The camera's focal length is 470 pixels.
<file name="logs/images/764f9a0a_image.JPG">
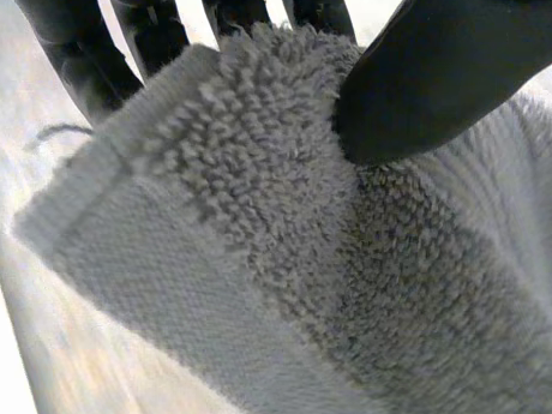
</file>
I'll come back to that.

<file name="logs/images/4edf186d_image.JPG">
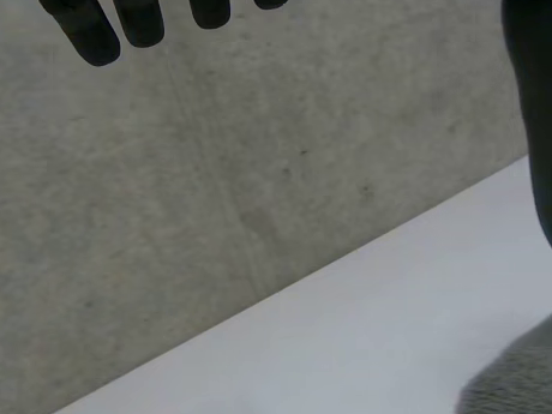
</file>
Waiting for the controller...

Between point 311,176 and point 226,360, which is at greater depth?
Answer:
point 311,176
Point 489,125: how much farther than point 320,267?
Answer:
roughly 4.6 in
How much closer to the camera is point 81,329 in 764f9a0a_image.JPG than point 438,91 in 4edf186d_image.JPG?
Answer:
5.4 in
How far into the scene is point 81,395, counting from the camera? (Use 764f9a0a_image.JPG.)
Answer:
roughly 24.0 in
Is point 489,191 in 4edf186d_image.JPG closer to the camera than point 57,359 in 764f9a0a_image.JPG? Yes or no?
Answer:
no
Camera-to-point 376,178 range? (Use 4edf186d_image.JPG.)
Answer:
roughly 28.8 in
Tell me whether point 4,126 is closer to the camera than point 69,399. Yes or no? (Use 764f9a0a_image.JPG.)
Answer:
no
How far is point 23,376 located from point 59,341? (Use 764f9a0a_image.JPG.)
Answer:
roughly 2.7 in
